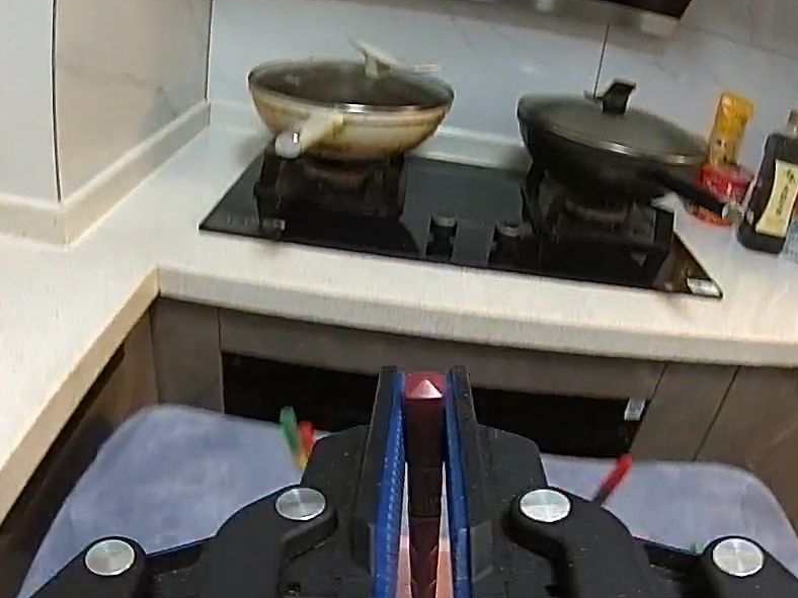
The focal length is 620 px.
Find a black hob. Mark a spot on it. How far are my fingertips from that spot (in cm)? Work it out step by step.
Where the fingertips would meet: at (422, 382), depth ≈ 13.1 cm
Black hob: at (570, 237), depth ≈ 96.4 cm
Ahead = object depth − fingertip depth = 96.4 − 13.1 = 83.3 cm
Right of the fingertips ≈ 23.2 cm
Down from the fingertips ≈ -0.8 cm
Distance = √(ahead² + right² + down²) = √(83.3² + 23.2² + (-0.8)²) = 86.5 cm
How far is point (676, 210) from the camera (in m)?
1.17
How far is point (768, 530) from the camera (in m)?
0.52
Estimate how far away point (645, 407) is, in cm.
81.9
